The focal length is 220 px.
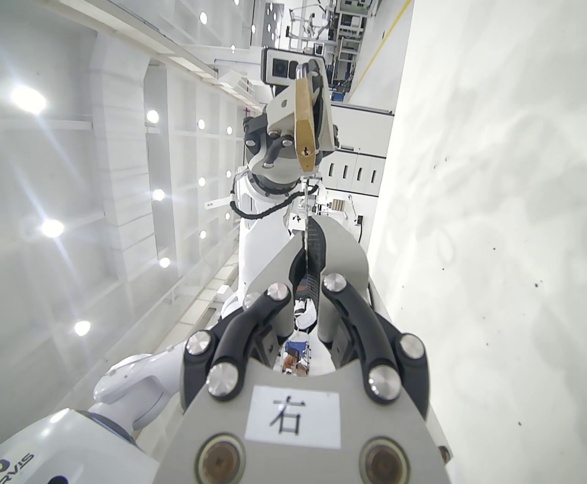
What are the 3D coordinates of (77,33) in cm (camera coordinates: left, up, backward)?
(257.5, 230.8, -216.6)

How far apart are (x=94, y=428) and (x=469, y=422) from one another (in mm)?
511

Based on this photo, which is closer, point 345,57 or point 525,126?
point 525,126

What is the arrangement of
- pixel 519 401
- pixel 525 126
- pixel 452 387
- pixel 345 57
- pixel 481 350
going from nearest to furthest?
pixel 519 401
pixel 525 126
pixel 481 350
pixel 452 387
pixel 345 57

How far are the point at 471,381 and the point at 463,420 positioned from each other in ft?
0.124

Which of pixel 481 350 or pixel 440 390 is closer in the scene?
pixel 481 350

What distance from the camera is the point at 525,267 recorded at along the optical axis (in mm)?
145

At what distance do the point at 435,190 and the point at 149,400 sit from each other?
66.2cm

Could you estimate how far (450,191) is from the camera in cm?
24.3

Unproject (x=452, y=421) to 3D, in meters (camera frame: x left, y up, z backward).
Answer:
(-0.147, -0.182, -0.191)

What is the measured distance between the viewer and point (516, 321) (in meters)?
0.146

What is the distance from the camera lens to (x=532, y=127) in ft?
0.481

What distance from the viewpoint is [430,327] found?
0.822 feet

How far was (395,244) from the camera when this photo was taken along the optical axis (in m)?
0.379

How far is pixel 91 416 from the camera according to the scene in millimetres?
334

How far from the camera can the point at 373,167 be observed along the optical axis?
2.078 meters

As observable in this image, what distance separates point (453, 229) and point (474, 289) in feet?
0.220
